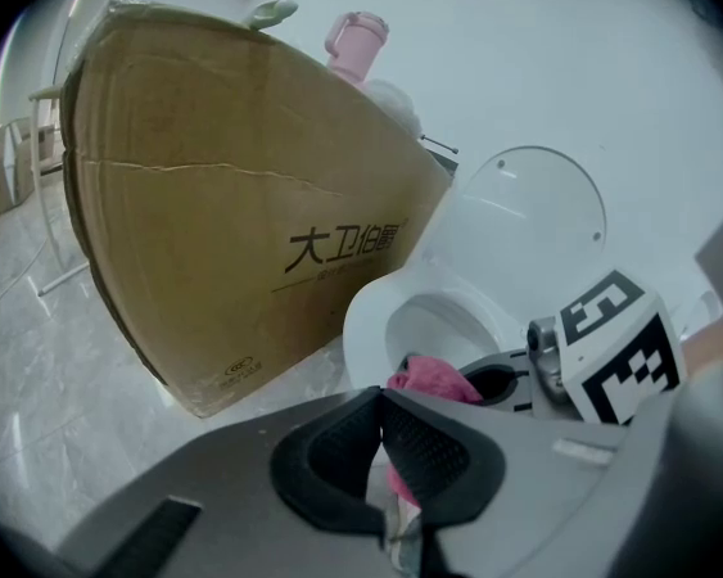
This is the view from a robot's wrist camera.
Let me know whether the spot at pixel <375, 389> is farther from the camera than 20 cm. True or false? false
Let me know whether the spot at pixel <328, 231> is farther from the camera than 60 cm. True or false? false
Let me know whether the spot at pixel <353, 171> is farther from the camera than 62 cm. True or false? false
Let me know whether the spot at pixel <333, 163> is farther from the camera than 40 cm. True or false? false
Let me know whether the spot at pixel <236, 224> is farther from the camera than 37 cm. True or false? false
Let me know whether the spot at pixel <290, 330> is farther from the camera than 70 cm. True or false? false
